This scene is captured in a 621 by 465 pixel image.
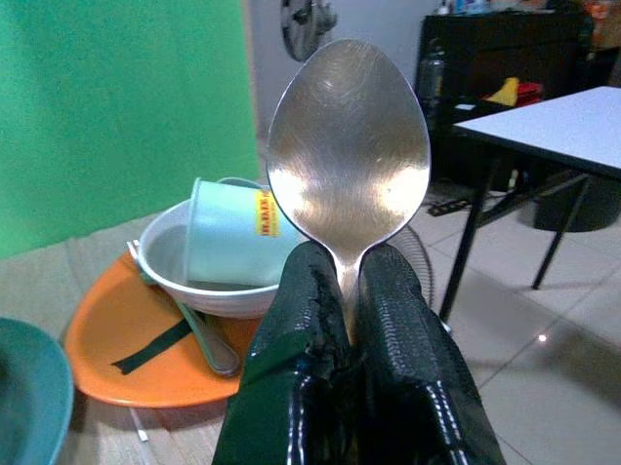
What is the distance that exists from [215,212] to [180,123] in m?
0.22

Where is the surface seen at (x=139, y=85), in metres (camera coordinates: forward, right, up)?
(0.391, -0.169, 0.146)

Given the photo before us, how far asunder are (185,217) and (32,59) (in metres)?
0.19

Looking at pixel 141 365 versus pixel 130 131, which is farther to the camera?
pixel 130 131

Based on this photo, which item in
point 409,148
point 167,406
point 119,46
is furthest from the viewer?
point 119,46

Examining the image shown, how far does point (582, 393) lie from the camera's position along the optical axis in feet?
3.06

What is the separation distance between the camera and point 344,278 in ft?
0.31

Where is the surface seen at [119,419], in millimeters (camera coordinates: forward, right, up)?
(233, -111, -109)

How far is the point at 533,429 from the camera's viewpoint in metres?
0.87

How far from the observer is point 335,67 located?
11.8 cm

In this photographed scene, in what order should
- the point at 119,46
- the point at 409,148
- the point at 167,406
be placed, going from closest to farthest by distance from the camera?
1. the point at 409,148
2. the point at 167,406
3. the point at 119,46

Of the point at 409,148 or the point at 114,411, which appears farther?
the point at 114,411

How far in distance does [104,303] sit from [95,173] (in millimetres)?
154

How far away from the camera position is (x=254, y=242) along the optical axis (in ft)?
0.85

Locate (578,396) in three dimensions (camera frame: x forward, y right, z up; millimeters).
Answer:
(929, 622, -381)

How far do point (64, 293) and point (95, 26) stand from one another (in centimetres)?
23.7

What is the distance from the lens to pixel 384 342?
0.07m

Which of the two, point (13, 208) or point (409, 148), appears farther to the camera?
point (13, 208)

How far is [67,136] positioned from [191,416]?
0.29 meters

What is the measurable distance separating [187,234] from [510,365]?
1.00 metres

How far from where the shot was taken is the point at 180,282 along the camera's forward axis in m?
0.28

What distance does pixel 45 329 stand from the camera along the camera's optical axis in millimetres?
304

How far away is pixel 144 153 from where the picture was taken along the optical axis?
42.1 cm
